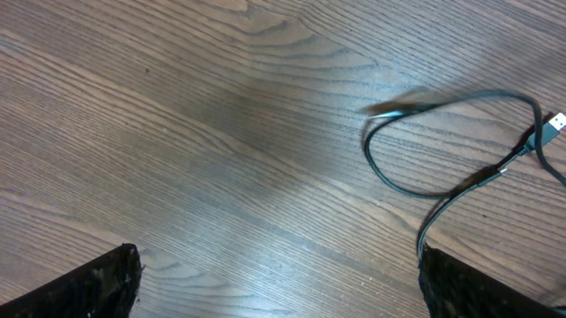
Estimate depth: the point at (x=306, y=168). about 29.4cm
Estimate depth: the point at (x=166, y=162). about 30.3cm
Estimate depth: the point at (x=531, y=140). about 27.2cm
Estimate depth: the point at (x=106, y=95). about 29.3cm
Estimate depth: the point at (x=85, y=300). about 7.0cm
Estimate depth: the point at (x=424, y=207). about 29.4cm
